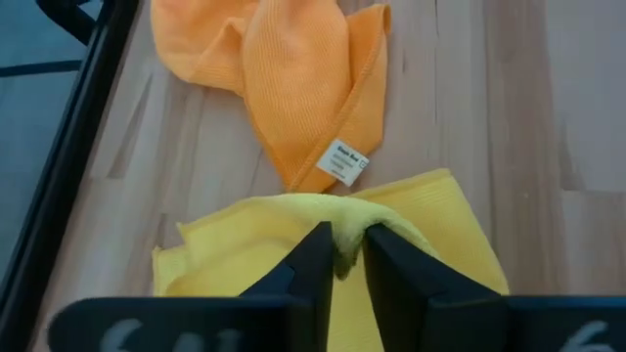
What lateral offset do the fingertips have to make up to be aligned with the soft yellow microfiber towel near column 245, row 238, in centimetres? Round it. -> About 6 centimetres to the left.
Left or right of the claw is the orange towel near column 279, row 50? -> Going by the photo, left.
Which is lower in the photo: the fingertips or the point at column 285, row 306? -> In the photo, the point at column 285, row 306 appears lower than the fingertips.
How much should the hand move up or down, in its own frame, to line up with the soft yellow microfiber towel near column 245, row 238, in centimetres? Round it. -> For the arm to point straight at the soft yellow microfiber towel near column 245, row 238, its up/down shift in the tool frame is 5 centimetres down.
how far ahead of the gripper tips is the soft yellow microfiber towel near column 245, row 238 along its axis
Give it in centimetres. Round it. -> The soft yellow microfiber towel near column 245, row 238 is 8 centimetres ahead.
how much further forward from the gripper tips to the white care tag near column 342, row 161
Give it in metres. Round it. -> 0.09 metres or so.
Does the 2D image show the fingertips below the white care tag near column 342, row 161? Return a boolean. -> True.
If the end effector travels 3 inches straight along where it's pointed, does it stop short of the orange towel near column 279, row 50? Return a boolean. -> true
